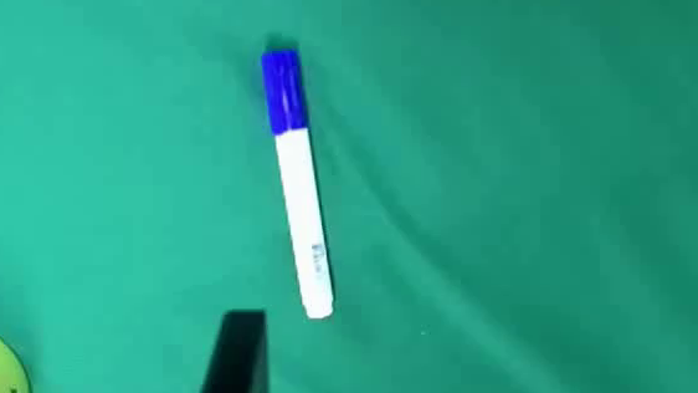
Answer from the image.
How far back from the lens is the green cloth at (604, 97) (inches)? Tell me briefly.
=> Somewhere near 17.4 inches.
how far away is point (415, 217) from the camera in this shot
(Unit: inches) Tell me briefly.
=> Somewhere near 17.9 inches.
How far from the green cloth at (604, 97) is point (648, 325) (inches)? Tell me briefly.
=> Roughly 4.8 inches.
